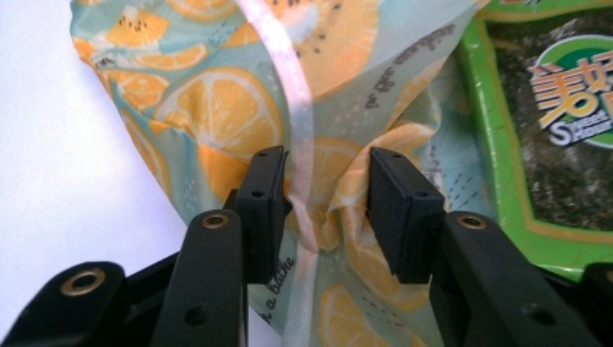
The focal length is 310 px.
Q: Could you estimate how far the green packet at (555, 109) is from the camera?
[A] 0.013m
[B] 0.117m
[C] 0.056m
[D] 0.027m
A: [B]
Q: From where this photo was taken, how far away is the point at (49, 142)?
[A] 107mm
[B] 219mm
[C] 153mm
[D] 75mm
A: [C]
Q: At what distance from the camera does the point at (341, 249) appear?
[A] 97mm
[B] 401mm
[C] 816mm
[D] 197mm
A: [A]
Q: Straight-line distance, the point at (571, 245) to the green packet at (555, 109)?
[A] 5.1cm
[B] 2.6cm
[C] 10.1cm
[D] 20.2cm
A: [A]
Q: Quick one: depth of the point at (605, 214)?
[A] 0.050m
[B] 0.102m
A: [B]
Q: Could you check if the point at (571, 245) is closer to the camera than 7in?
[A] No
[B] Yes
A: [B]
